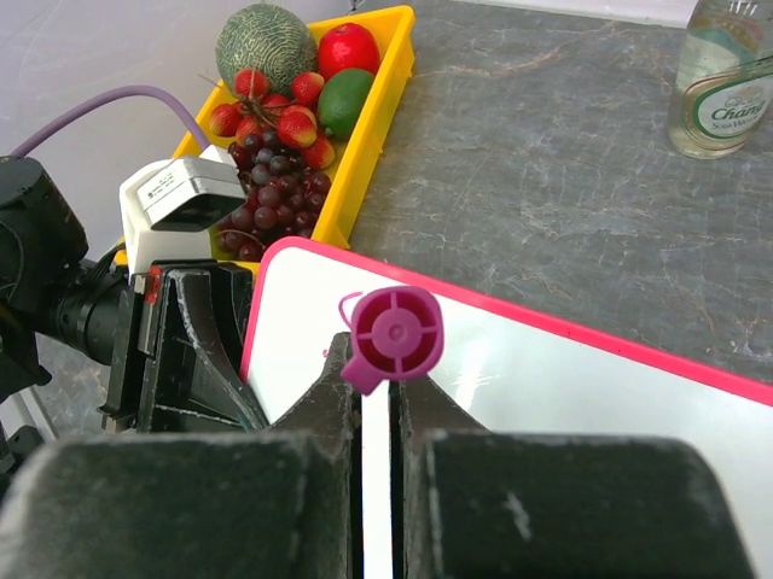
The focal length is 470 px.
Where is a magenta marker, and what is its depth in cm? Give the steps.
Location: (395, 320)
Edges: (392, 287), (392, 379)
Span in pixels = 379 - 287 = 92 px
True span ≈ 1.8 cm
Distance from the camera = focal length × true span / span in pixels = 470 × 1.8 / 92 = 9.2 cm
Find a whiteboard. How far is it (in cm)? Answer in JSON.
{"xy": [533, 373], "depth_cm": 18.3}
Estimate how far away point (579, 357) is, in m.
0.174
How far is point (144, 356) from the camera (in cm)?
25.8
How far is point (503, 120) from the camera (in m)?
0.487
